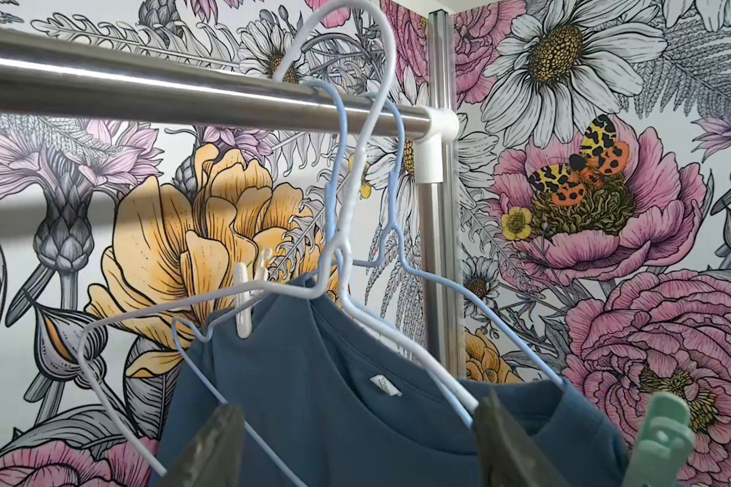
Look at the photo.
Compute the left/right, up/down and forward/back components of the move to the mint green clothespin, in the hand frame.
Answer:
right 113 mm; down 56 mm; forward 31 mm
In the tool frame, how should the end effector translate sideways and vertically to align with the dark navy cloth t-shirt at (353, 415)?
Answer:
left 7 mm; down 158 mm
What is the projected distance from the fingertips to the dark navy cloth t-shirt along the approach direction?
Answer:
~119 mm
